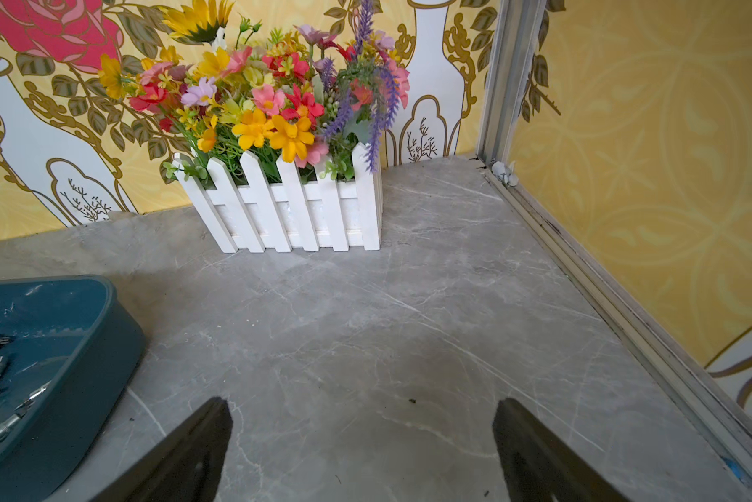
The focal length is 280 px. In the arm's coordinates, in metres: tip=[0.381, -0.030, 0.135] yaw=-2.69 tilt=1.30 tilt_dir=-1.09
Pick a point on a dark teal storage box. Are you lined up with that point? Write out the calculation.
Dark teal storage box: at (52, 304)
Where the gripper would land if lowered straight down: (380, 496)
Gap right in the picture ≈ -0.325 m
Gap up in the picture ≈ 0.140 m
Picture right, in the arm's axes = (cos(yaw), sin(yaw)) = (cos(-2.69), sin(-2.69)) = (-0.900, -0.436)
Picture up, in the arm's axes = (-sin(yaw), cos(yaw)) = (0.436, -0.900)
Move = gap right * picture right + gap up * picture up = -0.325 * (-0.900, -0.436) + 0.140 * (0.436, -0.900) = (0.354, 0.016) m
Goal = tip + move = (0.381, -0.030) + (0.354, 0.016) = (0.735, -0.014) m
Distance to move = sqrt(0.354^2 + 0.016^2) = 0.354 m
Lined up (within 0.02 m)? 0.354 >= 0.02, so no
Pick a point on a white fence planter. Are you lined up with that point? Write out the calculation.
White fence planter: at (327, 213)
Where the gripper would land if lowered straight down: (380, 496)
Gap right in the picture ≈ -0.043 m
Gap up in the picture ≈ 0.216 m
Picture right, in the arm's axes = (cos(yaw), sin(yaw)) = (cos(-2.69), sin(-2.69)) = (-0.900, -0.436)
Picture up, in the arm's axes = (-sin(yaw), cos(yaw)) = (0.436, -0.900)
Move = gap right * picture right + gap up * picture up = -0.043 * (-0.900, -0.436) + 0.216 * (0.436, -0.900) = (0.133, -0.176) m
Goal = tip + move = (0.381, -0.030) + (0.133, -0.176) = (0.514, -0.206) m
Distance to move = sqrt(0.133^2 + (-0.176)^2) = 0.221 m
Lined up (within 0.02 m)? 0.221 >= 0.02, so no
